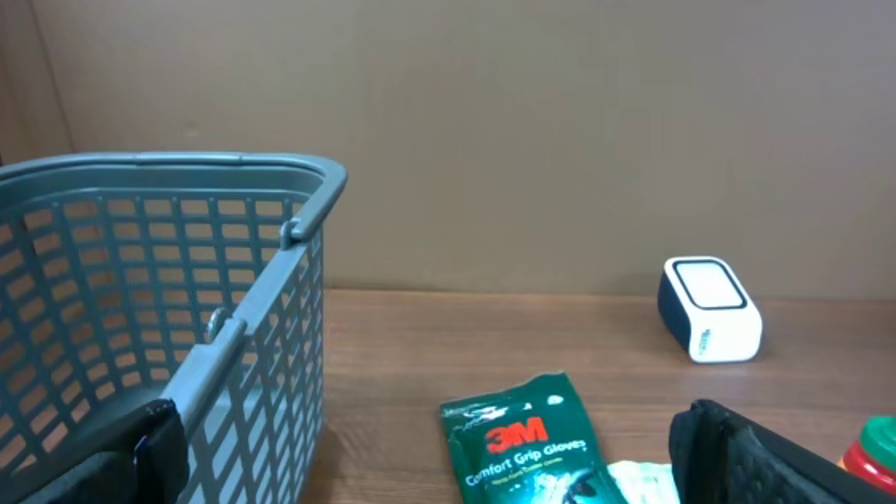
The approach depth from the fingertips to the bottle at <895, 456> is about 15.7cm.
Your fingertips get to the crinkled green glove packet at <536, 482> if you move the hand 8.5cm to the right, 30.1cm down and 23.2cm forward.
Along its own axes, the gripper should go toward the bottle at <895, 456> by 28.4cm to the right and 18.6cm down.
